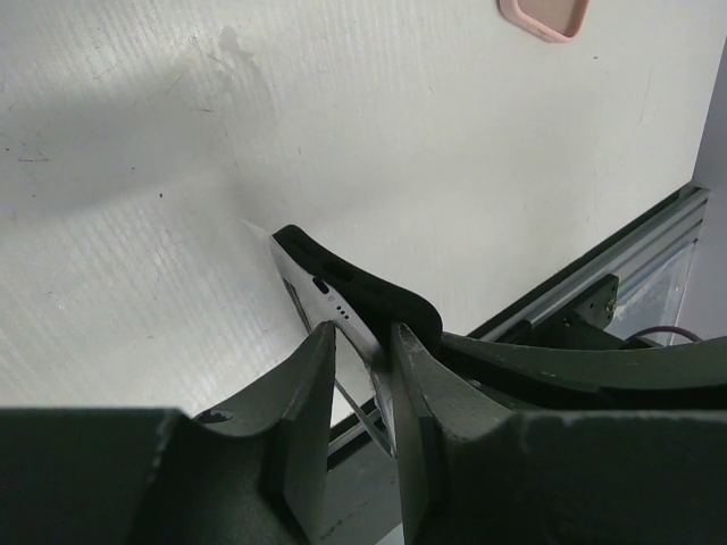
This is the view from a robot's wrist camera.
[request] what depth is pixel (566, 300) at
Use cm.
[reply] 42.0 centimetres
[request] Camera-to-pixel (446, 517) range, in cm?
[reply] 6.1 centimetres
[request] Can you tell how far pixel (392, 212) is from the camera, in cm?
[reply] 27.5 centimetres
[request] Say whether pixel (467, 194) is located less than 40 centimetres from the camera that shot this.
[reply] Yes
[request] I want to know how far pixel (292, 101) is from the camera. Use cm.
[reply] 21.4 centimetres
